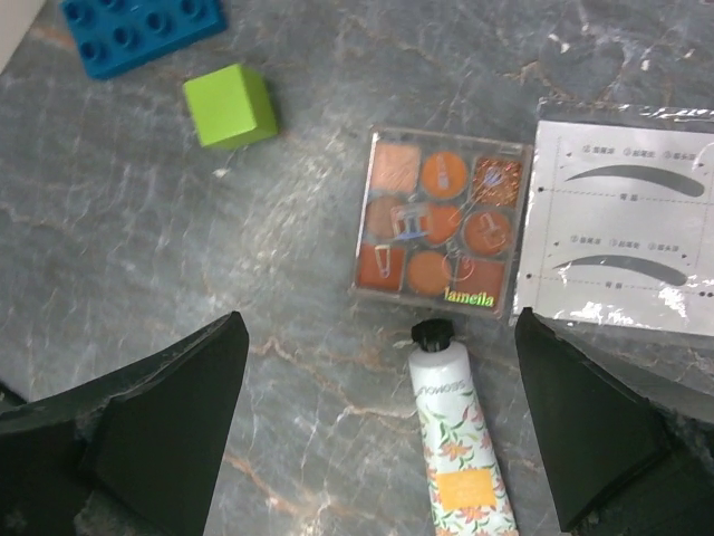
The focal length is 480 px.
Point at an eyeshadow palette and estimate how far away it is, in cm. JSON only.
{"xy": [445, 187], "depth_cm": 20.1}
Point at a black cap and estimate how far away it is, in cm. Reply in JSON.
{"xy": [432, 334], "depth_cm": 19.5}
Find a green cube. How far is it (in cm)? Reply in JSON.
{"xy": [229, 99], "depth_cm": 18.3}
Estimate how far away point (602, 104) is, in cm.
18.9
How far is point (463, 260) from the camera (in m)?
0.20
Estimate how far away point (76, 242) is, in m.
0.23
